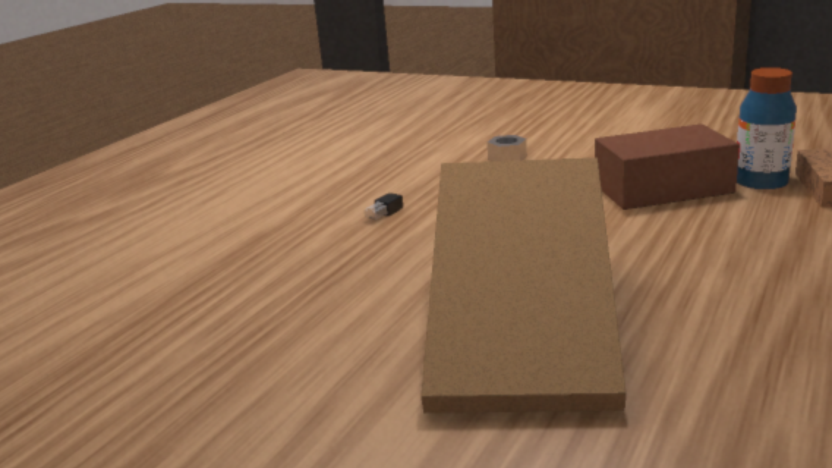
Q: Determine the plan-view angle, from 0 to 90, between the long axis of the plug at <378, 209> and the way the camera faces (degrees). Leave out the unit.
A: 38
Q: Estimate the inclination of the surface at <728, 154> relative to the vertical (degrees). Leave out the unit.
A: 0
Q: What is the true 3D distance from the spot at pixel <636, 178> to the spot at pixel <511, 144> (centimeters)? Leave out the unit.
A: 15.7
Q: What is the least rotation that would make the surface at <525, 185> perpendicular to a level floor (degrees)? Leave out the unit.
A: 71
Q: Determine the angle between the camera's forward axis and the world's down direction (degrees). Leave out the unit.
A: 67
